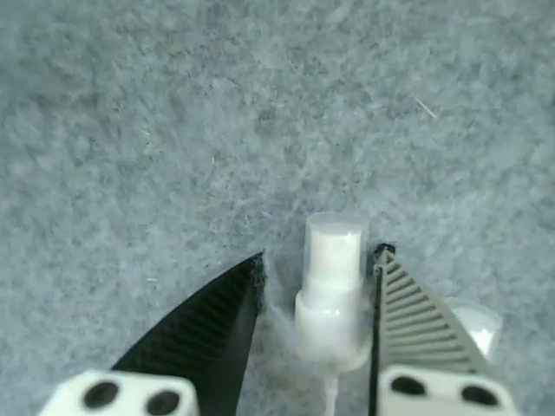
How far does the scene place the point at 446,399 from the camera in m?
0.07

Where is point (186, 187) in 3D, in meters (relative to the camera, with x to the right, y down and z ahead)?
(-0.030, -0.007, 0.132)

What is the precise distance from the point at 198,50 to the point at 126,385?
0.09 m

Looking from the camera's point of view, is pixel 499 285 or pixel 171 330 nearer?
pixel 171 330

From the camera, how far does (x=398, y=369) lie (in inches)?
3.09

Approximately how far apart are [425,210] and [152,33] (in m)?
0.10

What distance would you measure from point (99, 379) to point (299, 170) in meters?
0.08

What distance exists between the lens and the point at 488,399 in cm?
7.2

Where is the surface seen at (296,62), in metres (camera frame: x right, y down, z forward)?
(0.006, -0.044, 0.119)

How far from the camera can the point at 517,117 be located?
0.12 m

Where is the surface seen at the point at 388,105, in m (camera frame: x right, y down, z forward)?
(0.034, -0.031, 0.120)

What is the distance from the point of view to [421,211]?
0.13m

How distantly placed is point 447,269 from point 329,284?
51mm

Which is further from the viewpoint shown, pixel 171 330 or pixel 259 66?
pixel 259 66

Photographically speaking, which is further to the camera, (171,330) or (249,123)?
(249,123)

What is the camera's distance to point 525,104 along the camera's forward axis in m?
0.12

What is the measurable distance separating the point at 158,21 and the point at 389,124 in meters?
0.08

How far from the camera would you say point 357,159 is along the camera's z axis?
0.13 meters

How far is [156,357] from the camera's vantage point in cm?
8.8

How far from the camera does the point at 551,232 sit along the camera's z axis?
12.6cm

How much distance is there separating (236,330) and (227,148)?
0.06 metres
